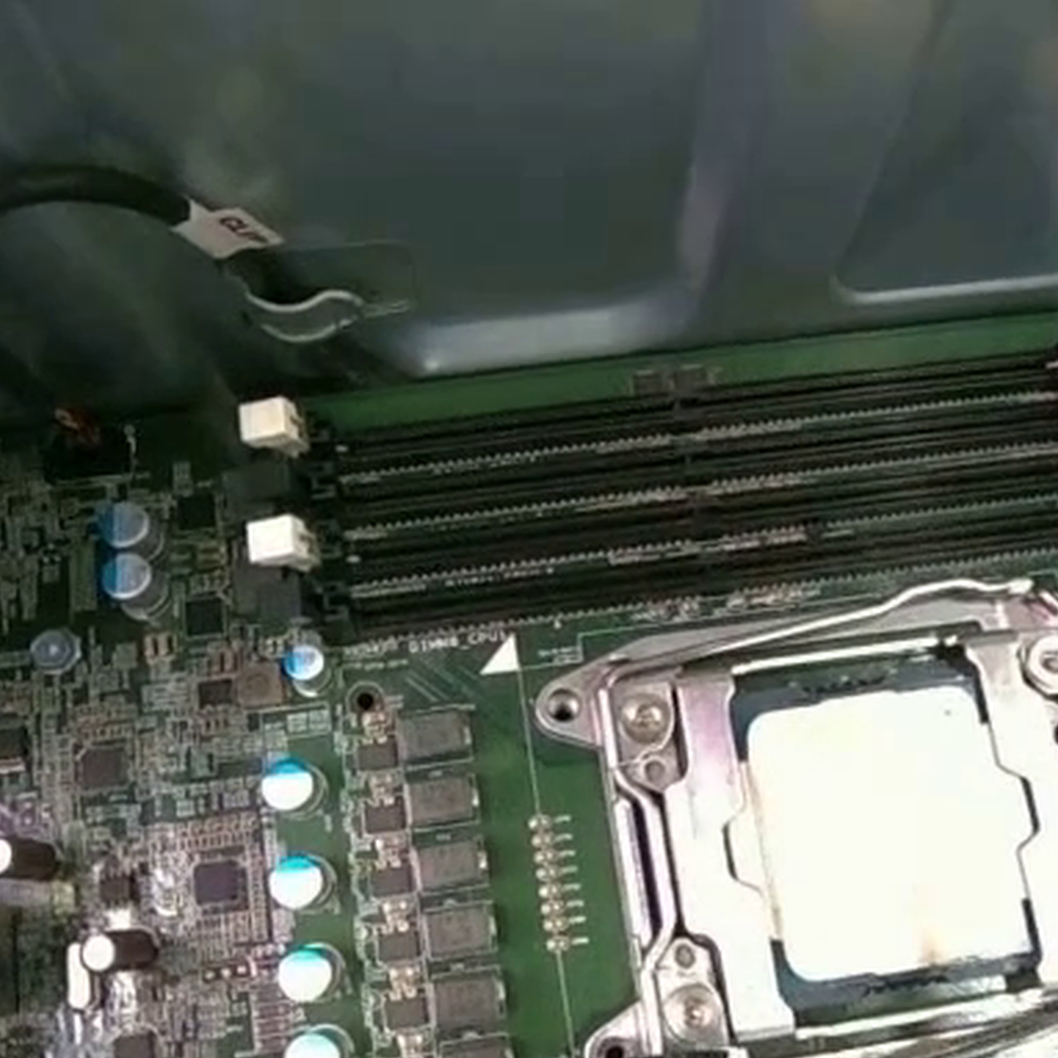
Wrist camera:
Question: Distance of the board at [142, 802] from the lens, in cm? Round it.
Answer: Close to 18 centimetres.

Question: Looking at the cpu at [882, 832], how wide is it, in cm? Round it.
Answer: 4 centimetres wide.

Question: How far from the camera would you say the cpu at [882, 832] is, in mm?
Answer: It's roughly 175 millimetres from the lens.

